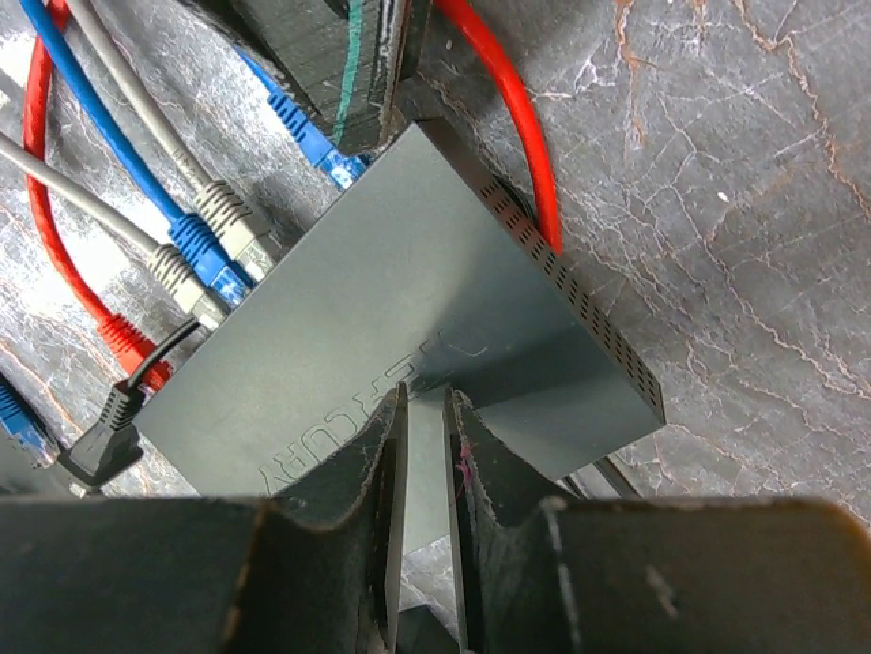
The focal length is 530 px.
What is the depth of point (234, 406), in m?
0.180
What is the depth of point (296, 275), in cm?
15.0
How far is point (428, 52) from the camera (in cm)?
15.0
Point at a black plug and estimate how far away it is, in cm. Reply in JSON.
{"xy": [106, 450], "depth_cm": 20.0}
